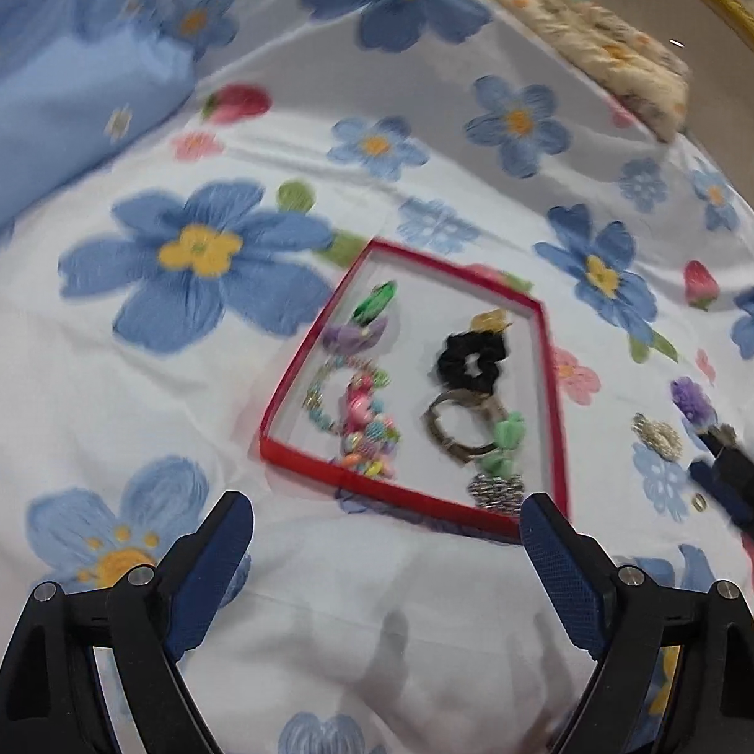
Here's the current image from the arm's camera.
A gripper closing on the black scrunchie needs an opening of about fifty-two millimetres.
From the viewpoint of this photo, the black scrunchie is three hundred thirty-six millimetres away.
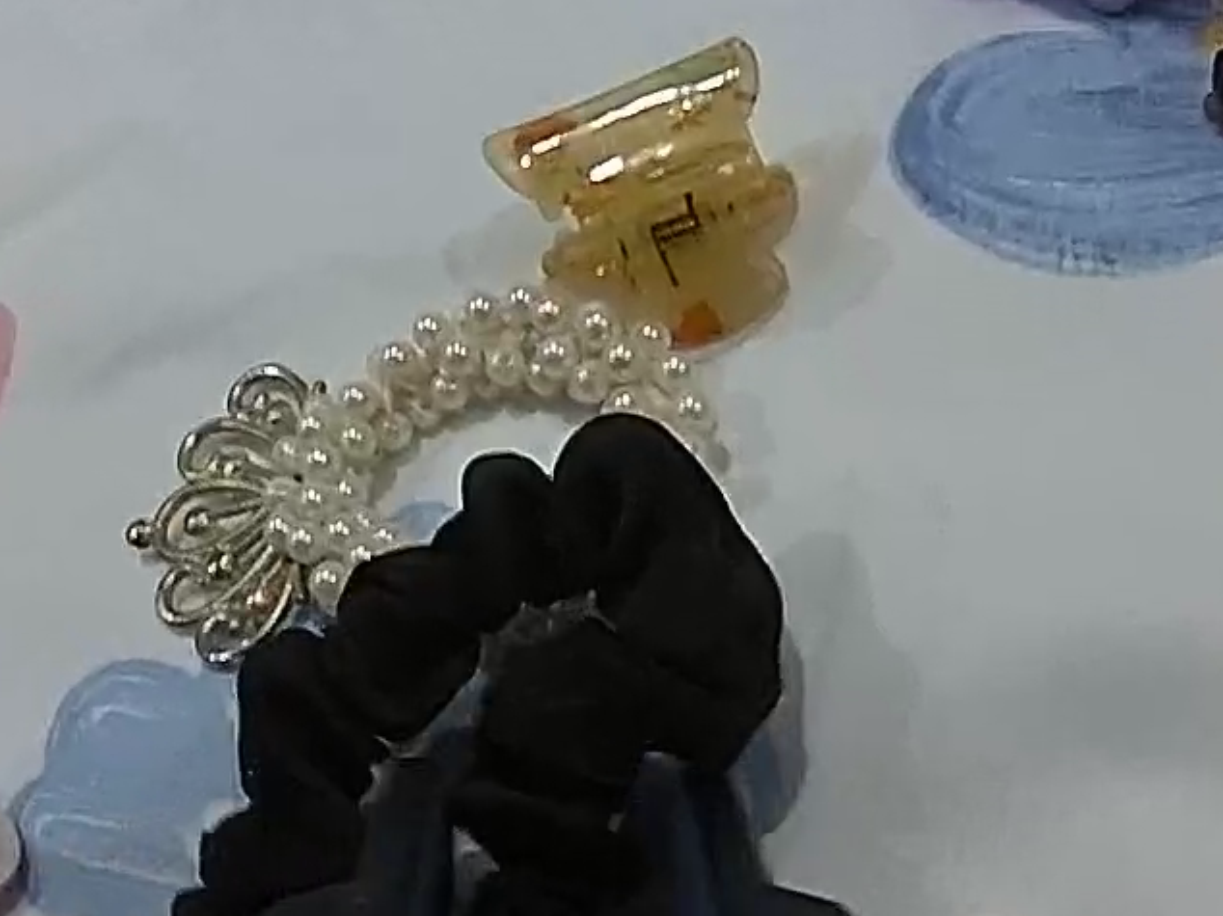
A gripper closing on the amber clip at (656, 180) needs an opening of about thirty-eight millimetres.
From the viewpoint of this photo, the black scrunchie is one hundred sixteen millimetres away.
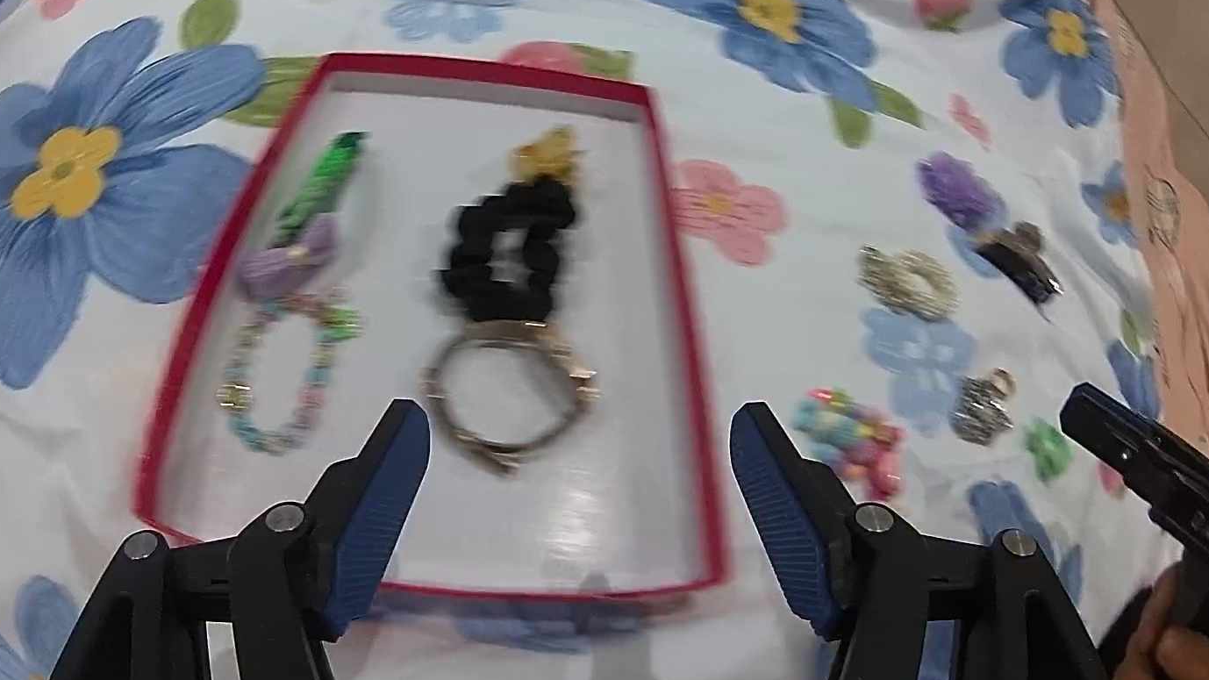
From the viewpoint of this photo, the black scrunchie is two hundred fifty-two millimetres away.
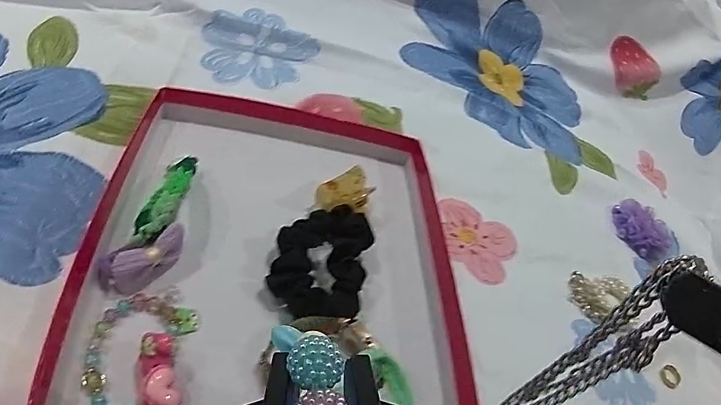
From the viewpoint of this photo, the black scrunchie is two hundred eighty-six millimetres away.
